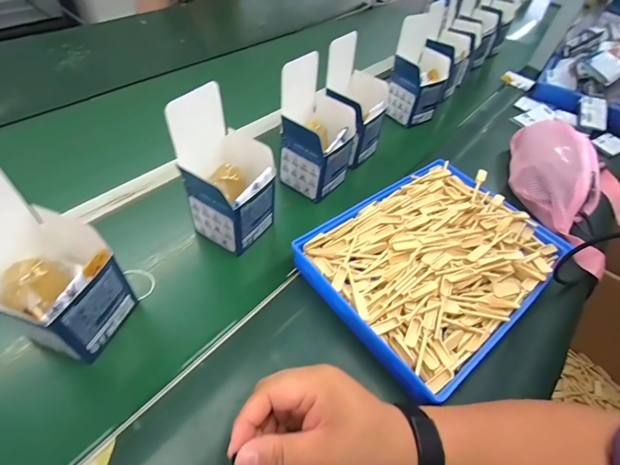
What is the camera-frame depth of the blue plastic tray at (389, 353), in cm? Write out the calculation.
Edges: (399, 384), (551, 231)
Physical size parallel to the image plane ≈ 28.5 cm
Apparent size = √((551 - 399)² + (384 - 231)²) = 216 px
Focal length ≈ 340 px
Distance = focal length · physical size / apparent size = 340 · 28.5 / 216 = 44.9 cm
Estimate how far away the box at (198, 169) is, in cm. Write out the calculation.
Edges: (200, 86), (245, 250)
Physical size parallel to the image plane ≈ 21.1 cm
Apparent size = √((245 - 200)² + (250 - 86)²) = 170 px
Distance = focal length · physical size / apparent size = 340 · 21.1 / 170 = 42.2 cm
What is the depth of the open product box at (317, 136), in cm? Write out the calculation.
Edges: (317, 51), (314, 202)
Physical size parallel to the image plane ≈ 22.6 cm
Apparent size = √((317 - 314)² + (202 - 51)²) = 151 px
Distance = focal length · physical size / apparent size = 340 · 22.6 / 151 = 50.9 cm
